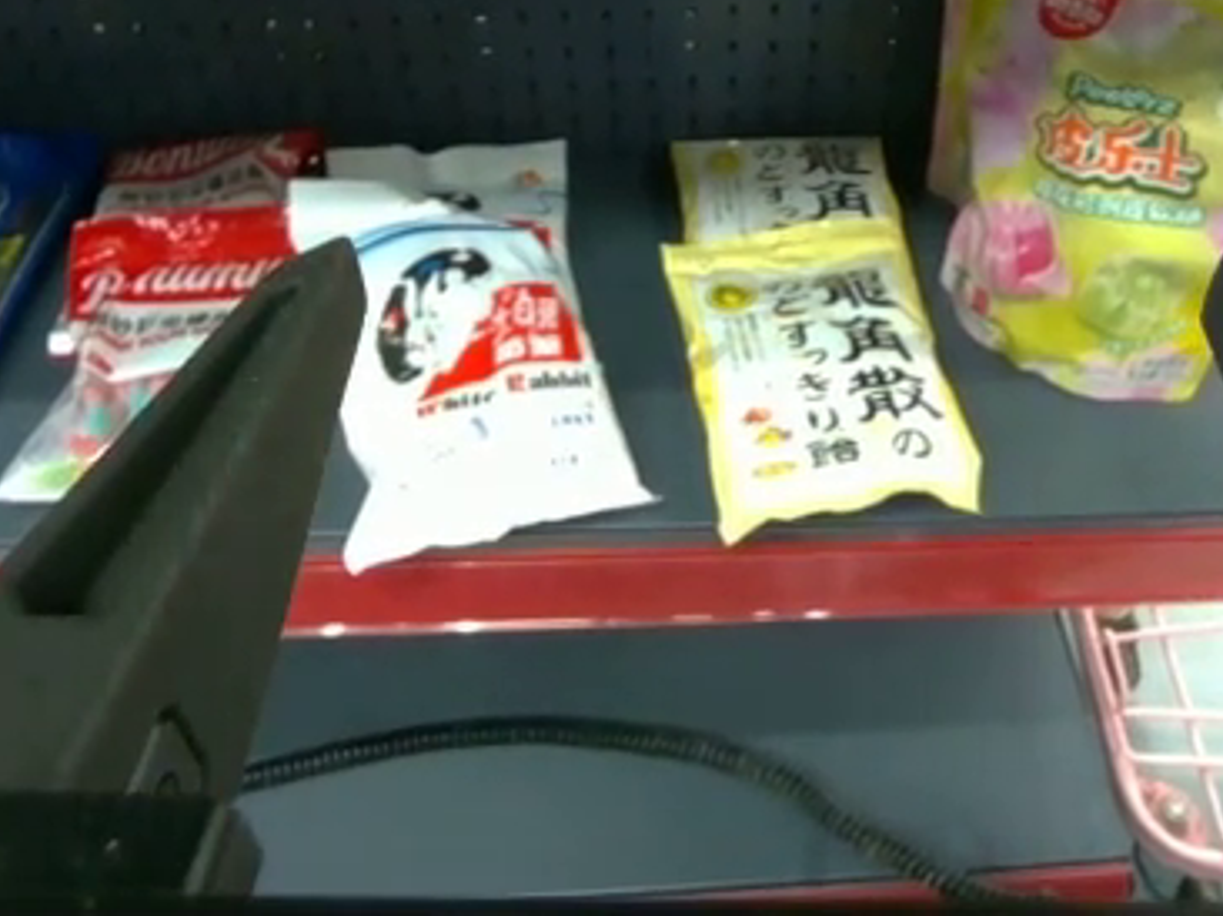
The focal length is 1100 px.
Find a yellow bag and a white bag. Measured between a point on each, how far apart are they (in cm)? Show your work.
Yellow bag: at (810, 382), depth ≈ 53.7 cm
White bag: at (462, 349), depth ≈ 51.1 cm
Gap in the image plane ≈ 16.5 cm
Depth gap = 53.7 - 51.1 = 2.6 cm
Distance = √(gap in the image plane² + depth gap²) = √(16.5² + 2.6²) = 16.7 cm
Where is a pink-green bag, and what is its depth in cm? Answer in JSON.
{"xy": [1111, 148], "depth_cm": 49.9}
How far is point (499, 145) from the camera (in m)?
0.677
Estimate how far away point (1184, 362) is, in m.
0.548
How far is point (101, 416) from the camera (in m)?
0.509
